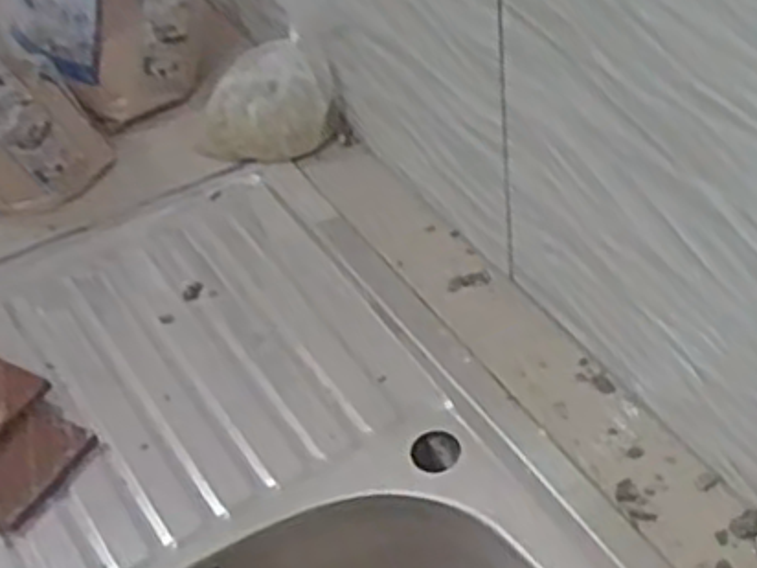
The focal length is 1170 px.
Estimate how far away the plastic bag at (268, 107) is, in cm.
93.8
